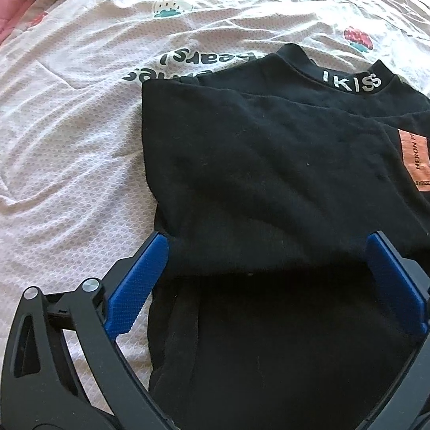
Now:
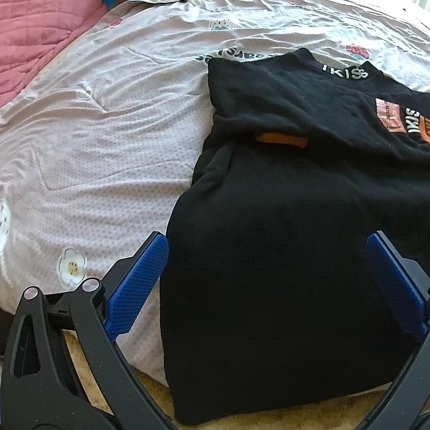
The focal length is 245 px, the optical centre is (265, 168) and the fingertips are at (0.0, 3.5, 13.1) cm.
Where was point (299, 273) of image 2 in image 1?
out of view
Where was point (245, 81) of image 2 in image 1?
[201, 136]
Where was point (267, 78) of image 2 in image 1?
[240, 120]
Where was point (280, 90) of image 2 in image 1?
[264, 153]
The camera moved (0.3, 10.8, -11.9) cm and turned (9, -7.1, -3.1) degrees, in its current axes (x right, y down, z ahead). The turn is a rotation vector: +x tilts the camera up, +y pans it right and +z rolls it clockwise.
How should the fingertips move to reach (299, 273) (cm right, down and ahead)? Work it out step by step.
Same point in image 1: out of view, so can't triangulate
Depth by eye: about 16.2 cm
Right of the camera: about 2.5 cm
Down from the camera: about 7.5 cm
From the fingertips = (right, down, depth) - fingertips = (2.5, 7.5, 16.2) - (0.0, 3.5, 13.1) = (2.5, 4.0, 3.1) cm
Between the fingers? no
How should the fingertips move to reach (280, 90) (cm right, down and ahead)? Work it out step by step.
Same point in image 1: (264, 153)
Lens distortion: small
Corrected for the turn = (264, 153) rotated by (-9, 7.1, 3.1) degrees = (294, 192)
Parallax in y = 192 - 90 = 102 px
Pixels from centre = 192 - 168 = 24 px
Depth = (focal length * move down - pixels from centre * move ahead) / parallax = (245 * 10.8 - 24 * (-11.9)) / 102 = (2646 - (-285.6)) / 102 = 2931.6 / 102 = 28.7 cm
Right of the camera: about 1.8 cm
Down from the camera: about -9.5 cm
From the fingertips = (right, down, depth) - fingertips = (1.8, -9.5, 28.7) - (0.0, 3.5, 13.1) = (1.8, -13.0, 15.6) cm
Between the fingers? no
